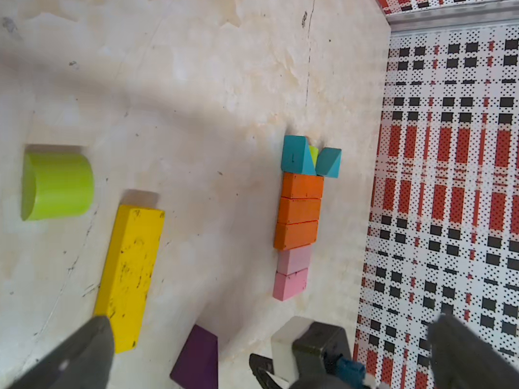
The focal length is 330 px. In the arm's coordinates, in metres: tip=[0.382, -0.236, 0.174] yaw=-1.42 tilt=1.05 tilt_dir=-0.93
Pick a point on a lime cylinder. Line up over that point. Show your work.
Lime cylinder: at (57, 194)
Where the gripper would land: (33, 239)
Gap right in the picture ~ 0.005 m
Gap up in the picture ~ 0.025 m
Picture right, in the arm's axes = (cos(yaw), sin(yaw)) = (cos(-1.42), sin(-1.42)) = (0.150, -0.989)
Picture up, in the arm's axes = (-sin(yaw), cos(yaw)) = (0.989, 0.150)
Move = gap right * picture right + gap up * picture up = 0.005 * (0.150, -0.989) + 0.025 * (0.989, 0.150) = (0.025, -0.001) m
Goal = tip + move = (0.382, -0.236) + (0.025, -0.001) = (0.407, -0.237) m
Distance to move = sqrt(0.025**2 + (-0.001)**2) = 0.025 m
Lined up before moving (within 0.02 m)? 0.025 >= 0.02, so no
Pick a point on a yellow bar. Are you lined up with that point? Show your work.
Yellow bar: at (138, 223)
Where the gripper would land: (33, 239)
Gap right in the picture ~ 0.055 m
Gap up in the picture ~ -0.002 m
Picture right, in the arm's axes = (cos(yaw), sin(yaw)) = (cos(-1.42), sin(-1.42)) = (0.150, -0.989)
Picture up, in the arm's axes = (-sin(yaw), cos(yaw)) = (0.989, 0.150)
Move = gap right * picture right + gap up * picture up = 0.055 * (0.150, -0.989) + (-0.002) * (0.989, 0.150) = (0.006, -0.055) m
Goal = tip + move = (0.382, -0.236) + (0.006, -0.055) = (0.388, -0.291) m
Distance to move = sqrt(0.006**2 + (-0.055)**2) = 0.055 m
Lined up (within 0.02 m)? 0.055 >= 0.02, so no
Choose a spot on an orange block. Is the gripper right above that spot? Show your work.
Orange block: at (299, 185)
Where the gripper would land: (33, 239)
Gap right in the picture ~ 0.277 m
Gap up in the picture ~ -0.007 m (measured parallel to the ground, though from here the point appears above the landing spot)
Picture right, in the arm's axes = (cos(yaw), sin(yaw)) = (cos(-1.42), sin(-1.42)) = (0.150, -0.989)
Picture up, in the arm's axes = (-sin(yaw), cos(yaw)) = (0.989, 0.150)
Move = gap right * picture right + gap up * picture up = 0.277 * (0.150, -0.989) + (-0.007) * (0.989, 0.150) = (0.035, -0.275) m
Goal = tip + move = (0.382, -0.236) + (0.035, -0.275) = (0.417, -0.511) m
Distance to move = sqrt(0.035**2 + (-0.275)**2) = 0.277 m
Lined up (within 0.02 m)? 0.277 >= 0.02, so no
